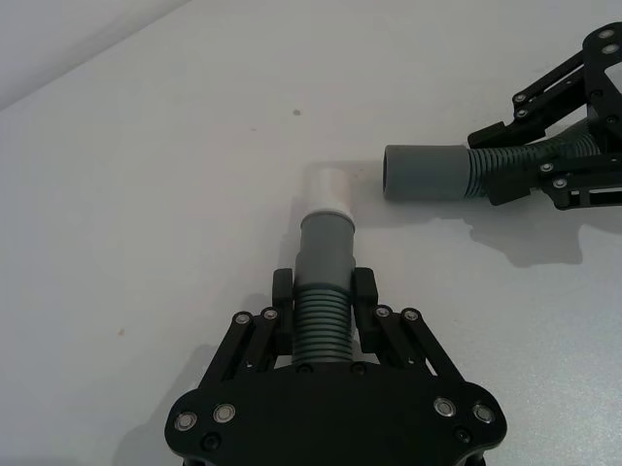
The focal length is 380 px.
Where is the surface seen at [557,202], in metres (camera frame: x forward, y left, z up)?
(0.143, -0.093, 0.012)

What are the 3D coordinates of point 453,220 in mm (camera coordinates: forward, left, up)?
(170, -64, 6)

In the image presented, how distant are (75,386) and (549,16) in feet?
1.290

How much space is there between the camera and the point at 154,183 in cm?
16.0

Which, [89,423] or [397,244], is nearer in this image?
[89,423]

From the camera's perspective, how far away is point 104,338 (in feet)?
0.401

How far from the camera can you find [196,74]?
0.206 meters

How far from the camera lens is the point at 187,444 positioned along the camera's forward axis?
78 millimetres

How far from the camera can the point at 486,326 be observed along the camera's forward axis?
0.466 feet

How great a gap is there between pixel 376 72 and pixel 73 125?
0.544 feet

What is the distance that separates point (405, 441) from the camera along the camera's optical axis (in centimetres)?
7.7

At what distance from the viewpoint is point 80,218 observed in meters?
0.146

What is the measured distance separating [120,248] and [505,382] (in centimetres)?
14.6

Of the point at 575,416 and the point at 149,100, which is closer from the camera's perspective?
the point at 575,416

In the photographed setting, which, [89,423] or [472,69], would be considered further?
[472,69]

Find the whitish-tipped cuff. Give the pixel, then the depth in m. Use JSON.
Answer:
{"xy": [326, 239], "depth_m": 0.149}

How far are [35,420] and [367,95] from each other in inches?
7.96

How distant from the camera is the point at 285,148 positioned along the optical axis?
182 millimetres
